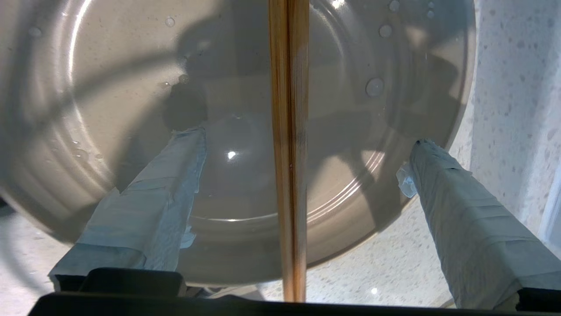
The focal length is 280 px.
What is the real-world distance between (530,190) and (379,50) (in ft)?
0.36

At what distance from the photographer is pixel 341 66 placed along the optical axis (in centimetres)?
14.1

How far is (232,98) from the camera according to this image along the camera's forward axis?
0.14 meters

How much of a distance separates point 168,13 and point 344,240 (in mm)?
149

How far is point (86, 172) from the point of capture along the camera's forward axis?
13.9 cm

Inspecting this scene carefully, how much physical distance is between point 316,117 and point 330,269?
0.13 metres

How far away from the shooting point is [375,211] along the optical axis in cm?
16.5

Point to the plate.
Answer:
(131,65)

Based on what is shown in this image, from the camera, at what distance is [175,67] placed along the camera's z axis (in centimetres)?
12.9

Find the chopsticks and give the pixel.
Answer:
(289, 153)

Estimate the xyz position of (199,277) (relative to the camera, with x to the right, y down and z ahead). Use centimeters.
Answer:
(-4.8, 6.9, 16.5)

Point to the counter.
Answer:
(503, 87)

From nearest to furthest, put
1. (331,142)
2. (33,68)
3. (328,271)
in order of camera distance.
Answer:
(33,68) → (331,142) → (328,271)

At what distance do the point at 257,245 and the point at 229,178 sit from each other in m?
0.05

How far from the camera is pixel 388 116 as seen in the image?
153 mm

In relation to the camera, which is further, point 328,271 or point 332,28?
point 328,271

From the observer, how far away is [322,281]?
0.23m

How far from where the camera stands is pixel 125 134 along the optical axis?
0.456 feet

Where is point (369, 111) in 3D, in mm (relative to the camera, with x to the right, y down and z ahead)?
(47, -26, 152)
